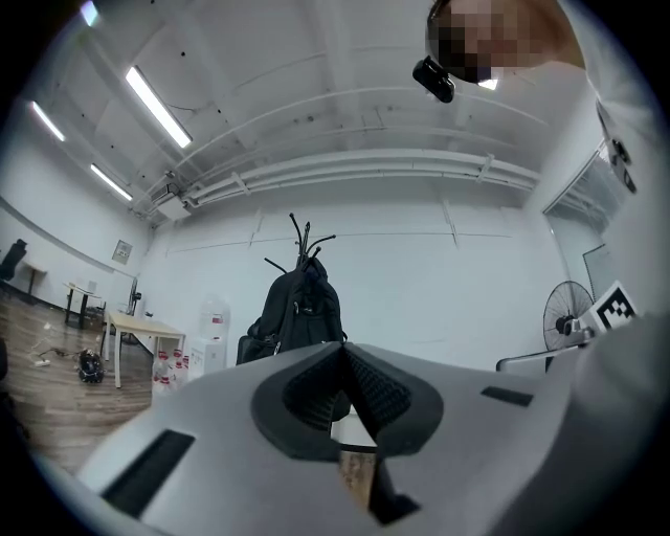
> Which of these is closer to the viewer: the surface at x=345, y=321 or the surface at x=230, y=214?
surface at x=345, y=321
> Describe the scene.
A wide fisheye view shows a white-walled room with a wood-look floor, strip lights and pipes near the ceiling. A black bag hangs on a rack in the middle, with tables and bottles to the left and a fan to the right. A pale gripper with dark jaws fills the foreground, and part of a person shows at the top right.
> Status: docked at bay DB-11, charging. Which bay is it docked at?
DB-11
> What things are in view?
Backpack, coat rack, fan, tables, water bottles, gripper, person
